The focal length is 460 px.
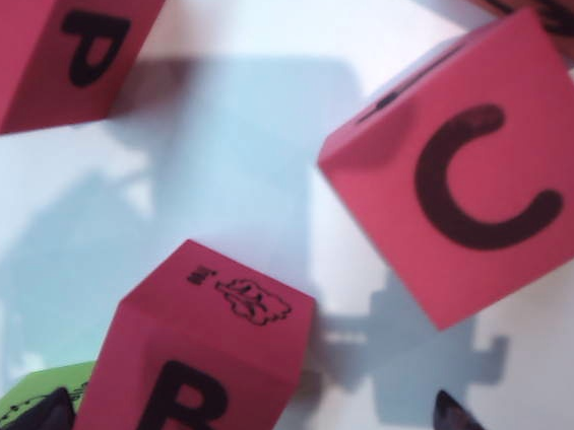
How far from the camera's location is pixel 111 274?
6.79 inches

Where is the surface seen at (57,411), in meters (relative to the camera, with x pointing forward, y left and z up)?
(0.089, 0.044, -0.038)

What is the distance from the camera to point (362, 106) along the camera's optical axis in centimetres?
14.3

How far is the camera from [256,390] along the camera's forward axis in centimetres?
11.8

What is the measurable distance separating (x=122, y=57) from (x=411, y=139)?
0.093m

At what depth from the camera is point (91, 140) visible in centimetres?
15.9

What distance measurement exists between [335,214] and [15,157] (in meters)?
0.114

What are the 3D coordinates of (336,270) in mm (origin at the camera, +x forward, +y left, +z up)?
(159, -17, -19)

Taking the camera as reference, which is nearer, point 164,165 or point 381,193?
point 381,193

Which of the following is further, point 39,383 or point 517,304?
point 39,383

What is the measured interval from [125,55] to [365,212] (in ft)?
0.297

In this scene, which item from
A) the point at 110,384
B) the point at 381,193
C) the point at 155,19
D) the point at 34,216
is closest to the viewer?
the point at 381,193

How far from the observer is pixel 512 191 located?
95 mm

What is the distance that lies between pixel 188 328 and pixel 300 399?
0.078 metres

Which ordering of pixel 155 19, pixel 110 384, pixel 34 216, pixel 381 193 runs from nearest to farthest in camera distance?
pixel 381 193 < pixel 110 384 < pixel 155 19 < pixel 34 216

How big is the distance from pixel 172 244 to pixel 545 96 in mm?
123

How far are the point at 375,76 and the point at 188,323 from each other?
0.090 meters

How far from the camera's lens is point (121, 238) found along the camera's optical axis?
0.550 ft

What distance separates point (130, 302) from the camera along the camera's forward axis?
11.8 centimetres

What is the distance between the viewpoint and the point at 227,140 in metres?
0.152

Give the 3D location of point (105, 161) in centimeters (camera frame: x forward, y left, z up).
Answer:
(16.0, 6.2, 1.8)

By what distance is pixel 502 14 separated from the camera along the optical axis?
12.4cm

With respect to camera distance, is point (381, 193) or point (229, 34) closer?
point (381, 193)
